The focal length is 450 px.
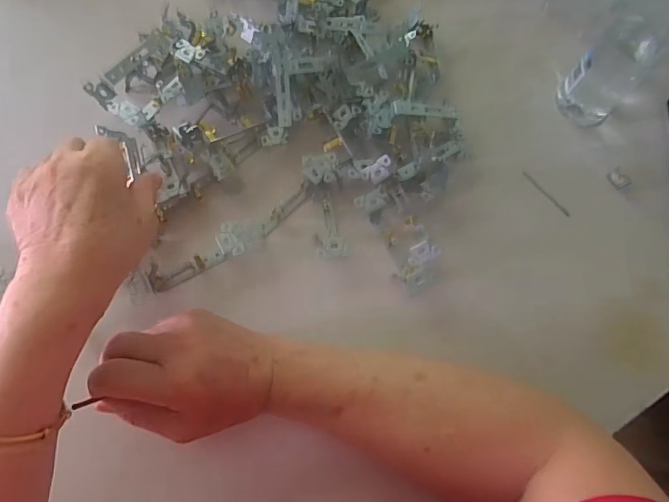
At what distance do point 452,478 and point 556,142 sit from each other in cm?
34.6

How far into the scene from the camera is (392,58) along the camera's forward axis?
0.46 meters

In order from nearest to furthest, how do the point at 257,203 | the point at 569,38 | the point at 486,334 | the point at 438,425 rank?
the point at 438,425 → the point at 486,334 → the point at 257,203 → the point at 569,38

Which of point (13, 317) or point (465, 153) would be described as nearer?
point (13, 317)

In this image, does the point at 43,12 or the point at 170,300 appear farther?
the point at 43,12

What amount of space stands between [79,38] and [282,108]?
278 millimetres

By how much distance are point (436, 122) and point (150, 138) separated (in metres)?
0.30

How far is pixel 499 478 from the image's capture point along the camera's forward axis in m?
0.32

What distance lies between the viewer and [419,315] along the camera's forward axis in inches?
15.90

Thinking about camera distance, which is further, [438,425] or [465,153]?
[465,153]

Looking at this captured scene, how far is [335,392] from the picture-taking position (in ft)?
1.11

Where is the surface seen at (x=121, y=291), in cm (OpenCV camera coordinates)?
(-18.4, 3.5, 38.6)

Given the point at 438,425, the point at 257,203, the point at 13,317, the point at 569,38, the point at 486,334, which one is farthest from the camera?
the point at 569,38

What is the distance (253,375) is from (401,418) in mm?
113

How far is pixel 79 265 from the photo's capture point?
273 mm

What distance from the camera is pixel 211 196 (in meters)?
0.43

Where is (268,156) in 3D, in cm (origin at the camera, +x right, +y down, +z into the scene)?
(-6.9, -9.8, 45.7)

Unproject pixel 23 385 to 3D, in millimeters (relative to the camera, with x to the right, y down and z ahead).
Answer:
(-179, 77, 257)

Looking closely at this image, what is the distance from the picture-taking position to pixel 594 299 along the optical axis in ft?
1.37

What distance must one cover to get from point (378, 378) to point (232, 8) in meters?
0.45

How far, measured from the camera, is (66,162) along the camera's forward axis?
29.2 centimetres

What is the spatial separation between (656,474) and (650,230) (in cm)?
56.3

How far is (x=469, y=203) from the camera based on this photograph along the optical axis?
1.507 ft
